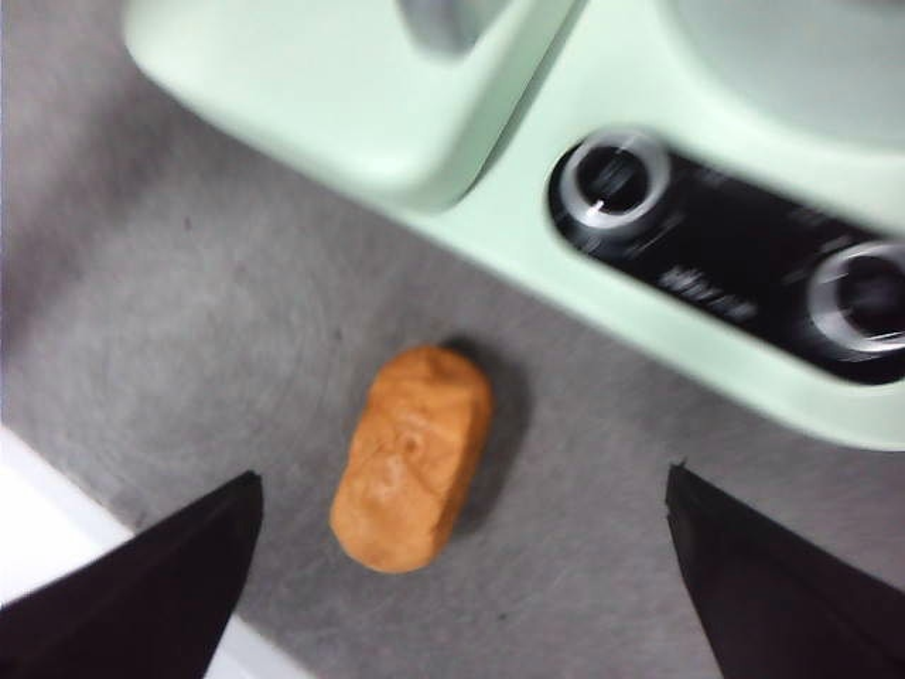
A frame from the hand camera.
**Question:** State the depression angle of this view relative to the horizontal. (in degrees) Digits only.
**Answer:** 72

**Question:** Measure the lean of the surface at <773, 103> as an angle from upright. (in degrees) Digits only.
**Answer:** 1

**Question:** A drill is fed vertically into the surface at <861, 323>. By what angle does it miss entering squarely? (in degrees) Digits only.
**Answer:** 2

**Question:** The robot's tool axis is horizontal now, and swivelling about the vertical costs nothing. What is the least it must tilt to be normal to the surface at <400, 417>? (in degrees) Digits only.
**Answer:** 83

